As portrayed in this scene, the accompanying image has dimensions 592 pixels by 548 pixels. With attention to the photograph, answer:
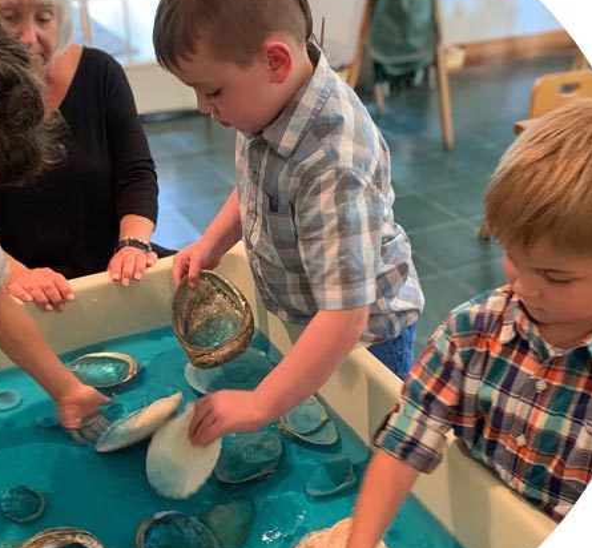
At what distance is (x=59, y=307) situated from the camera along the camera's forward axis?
1058 mm

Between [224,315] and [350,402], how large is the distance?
0.22 meters

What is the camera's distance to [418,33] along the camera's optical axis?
9.81 feet

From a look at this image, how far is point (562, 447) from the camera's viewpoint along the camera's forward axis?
686 millimetres

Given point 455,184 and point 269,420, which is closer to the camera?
point 269,420

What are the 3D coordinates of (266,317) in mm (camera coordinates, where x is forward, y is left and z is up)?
(1044, 41, -60)

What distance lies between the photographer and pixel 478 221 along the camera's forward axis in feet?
7.54

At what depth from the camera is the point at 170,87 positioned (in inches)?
54.1

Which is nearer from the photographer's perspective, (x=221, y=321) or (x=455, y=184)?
(x=221, y=321)

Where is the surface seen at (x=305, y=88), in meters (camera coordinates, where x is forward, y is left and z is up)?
(0.77, -0.01, 0.19)

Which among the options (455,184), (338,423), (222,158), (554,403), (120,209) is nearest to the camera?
(554,403)

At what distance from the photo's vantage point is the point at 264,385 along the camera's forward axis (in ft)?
2.57

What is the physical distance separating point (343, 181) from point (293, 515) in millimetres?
359

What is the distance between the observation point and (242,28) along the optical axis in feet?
2.36

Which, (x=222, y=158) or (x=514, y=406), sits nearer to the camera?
(x=514, y=406)

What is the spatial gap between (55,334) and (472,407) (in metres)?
0.61

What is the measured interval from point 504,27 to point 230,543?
378 cm

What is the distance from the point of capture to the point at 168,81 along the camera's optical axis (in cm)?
136

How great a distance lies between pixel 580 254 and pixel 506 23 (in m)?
3.76

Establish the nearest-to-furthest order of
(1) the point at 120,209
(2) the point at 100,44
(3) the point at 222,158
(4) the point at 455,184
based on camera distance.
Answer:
(1) the point at 120,209 < (2) the point at 100,44 < (3) the point at 222,158 < (4) the point at 455,184

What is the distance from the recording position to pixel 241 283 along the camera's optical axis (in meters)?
1.13

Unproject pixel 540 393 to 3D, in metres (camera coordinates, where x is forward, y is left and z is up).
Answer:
(0.68, -0.22, -0.11)

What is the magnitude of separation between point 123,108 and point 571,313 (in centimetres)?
84
